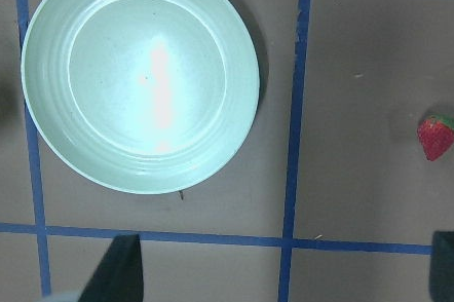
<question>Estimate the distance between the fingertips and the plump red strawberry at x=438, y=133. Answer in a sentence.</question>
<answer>The gap from the gripper tips to the plump red strawberry at x=438, y=133 is around 279 mm.</answer>
